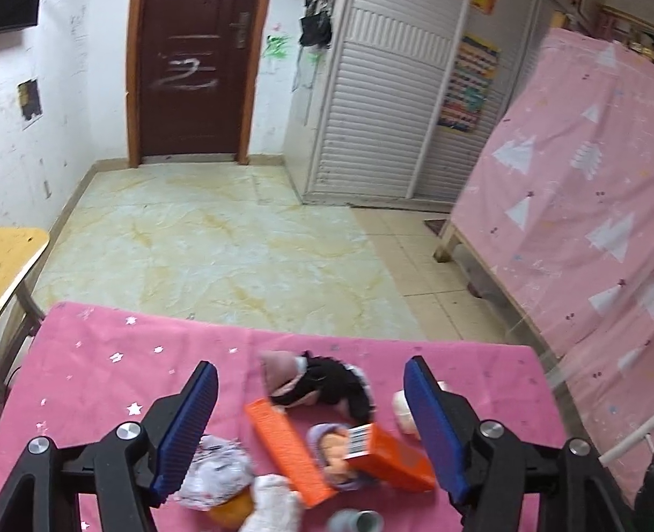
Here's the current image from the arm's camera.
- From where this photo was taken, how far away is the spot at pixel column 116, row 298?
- 1171mm.
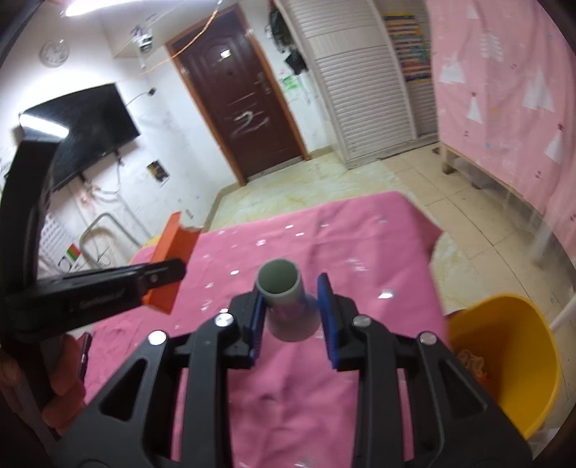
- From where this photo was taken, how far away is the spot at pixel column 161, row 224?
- 1470mm.
